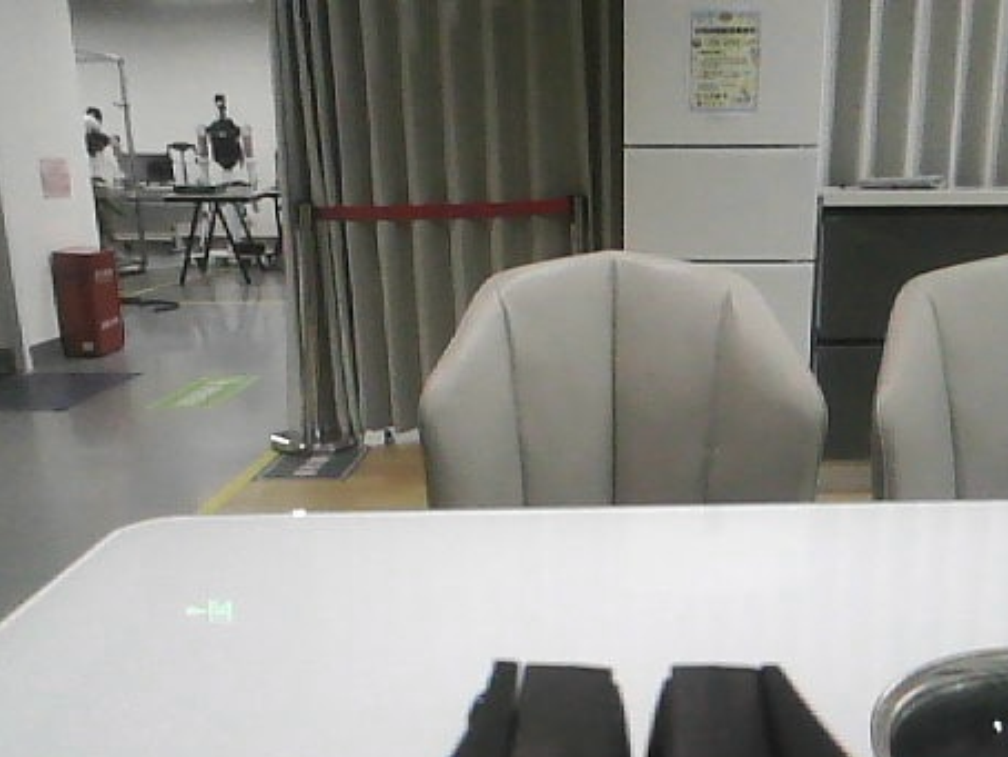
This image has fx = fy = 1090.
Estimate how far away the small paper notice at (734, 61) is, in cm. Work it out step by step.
Real span ≈ 19.6 cm
Opposite edges: (689, 61), (760, 61)
Apparent span = 760 - 689 = 71 px
Distance = focal length · real span / apparent span = 1090 · 19.6 / 71 = 300.9 cm
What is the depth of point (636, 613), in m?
0.693
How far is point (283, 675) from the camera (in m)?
0.604
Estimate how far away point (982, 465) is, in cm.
135.0
